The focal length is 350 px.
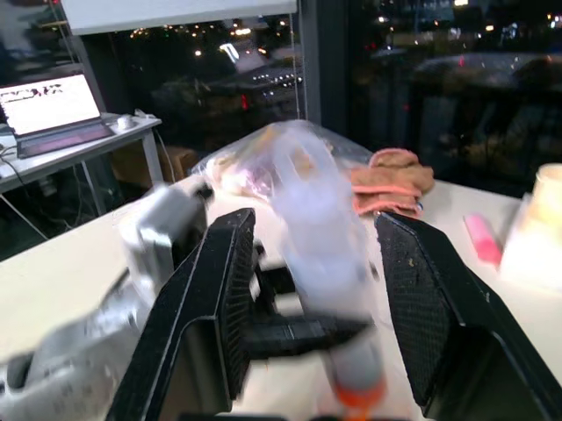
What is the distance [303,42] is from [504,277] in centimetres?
88.9

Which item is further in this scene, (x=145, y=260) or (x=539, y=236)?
(x=539, y=236)

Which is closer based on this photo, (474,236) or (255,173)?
(474,236)

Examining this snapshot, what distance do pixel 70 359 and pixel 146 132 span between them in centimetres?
136.9

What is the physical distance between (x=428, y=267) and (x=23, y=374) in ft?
0.810

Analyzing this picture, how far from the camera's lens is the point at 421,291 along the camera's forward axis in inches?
2.80

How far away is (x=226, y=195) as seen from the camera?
72.1 centimetres

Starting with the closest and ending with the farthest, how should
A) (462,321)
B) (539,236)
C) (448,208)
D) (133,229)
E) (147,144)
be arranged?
(462,321) < (133,229) < (539,236) < (448,208) < (147,144)

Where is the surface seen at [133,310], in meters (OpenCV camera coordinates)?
(-0.090, 0.064, 0.216)

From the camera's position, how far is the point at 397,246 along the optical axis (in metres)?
0.086

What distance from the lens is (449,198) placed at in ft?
2.095

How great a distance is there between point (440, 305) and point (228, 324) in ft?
0.130

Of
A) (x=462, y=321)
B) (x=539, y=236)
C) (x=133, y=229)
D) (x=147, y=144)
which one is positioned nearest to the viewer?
(x=462, y=321)

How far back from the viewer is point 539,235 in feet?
1.403

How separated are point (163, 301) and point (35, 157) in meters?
1.451

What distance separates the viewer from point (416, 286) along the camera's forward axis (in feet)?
0.241

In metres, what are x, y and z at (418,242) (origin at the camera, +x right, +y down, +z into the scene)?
(0.031, 0.007, 0.075)

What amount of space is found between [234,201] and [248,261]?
627 millimetres

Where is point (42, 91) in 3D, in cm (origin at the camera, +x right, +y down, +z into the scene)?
(-94.7, -47.4, 138.5)

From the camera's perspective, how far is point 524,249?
1.392ft

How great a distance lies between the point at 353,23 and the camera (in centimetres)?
105.7

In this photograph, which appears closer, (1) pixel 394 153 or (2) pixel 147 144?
(1) pixel 394 153

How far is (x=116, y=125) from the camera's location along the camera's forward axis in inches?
57.74
